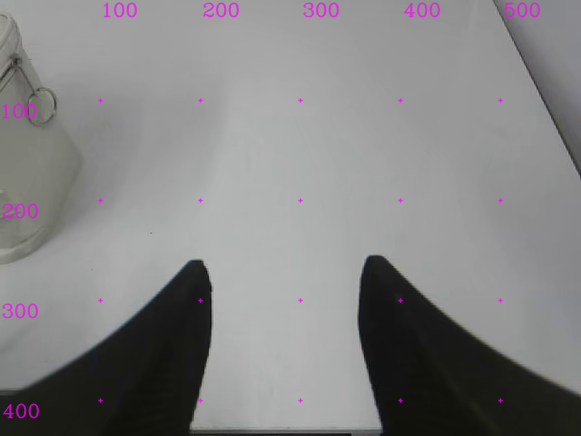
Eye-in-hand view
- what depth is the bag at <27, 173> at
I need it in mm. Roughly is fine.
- Approximately 356 mm
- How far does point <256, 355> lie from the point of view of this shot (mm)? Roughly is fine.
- Approximately 330 mm
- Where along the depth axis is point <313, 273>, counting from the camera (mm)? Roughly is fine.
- Approximately 367 mm
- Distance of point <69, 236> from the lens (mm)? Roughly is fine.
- Approximately 396 mm
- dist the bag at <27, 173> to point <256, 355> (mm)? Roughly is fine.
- Approximately 230 mm
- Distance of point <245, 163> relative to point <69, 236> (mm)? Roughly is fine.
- Approximately 171 mm
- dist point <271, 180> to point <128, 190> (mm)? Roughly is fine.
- Approximately 136 mm
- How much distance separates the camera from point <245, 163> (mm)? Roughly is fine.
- Approximately 439 mm
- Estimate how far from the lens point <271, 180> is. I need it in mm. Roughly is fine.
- Approximately 425 mm
